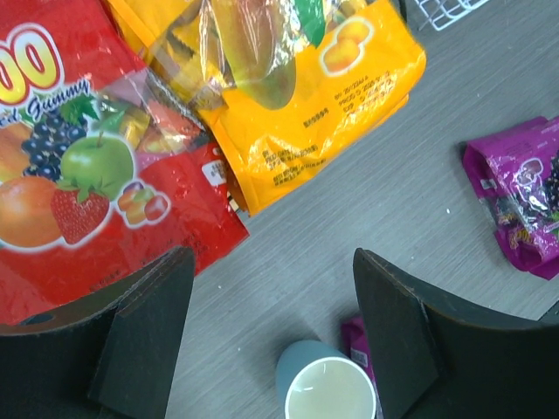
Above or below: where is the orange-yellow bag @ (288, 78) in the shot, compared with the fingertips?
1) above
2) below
1) above
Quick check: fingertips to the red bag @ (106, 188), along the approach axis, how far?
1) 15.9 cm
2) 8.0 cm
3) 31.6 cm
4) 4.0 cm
4) 4.0 cm
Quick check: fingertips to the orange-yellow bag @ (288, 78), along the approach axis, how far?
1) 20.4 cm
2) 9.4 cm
2) 9.4 cm
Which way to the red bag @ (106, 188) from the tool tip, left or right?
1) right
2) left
2) left
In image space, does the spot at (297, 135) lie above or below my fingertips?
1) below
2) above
2) above
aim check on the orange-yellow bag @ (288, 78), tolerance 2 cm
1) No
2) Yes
1) No
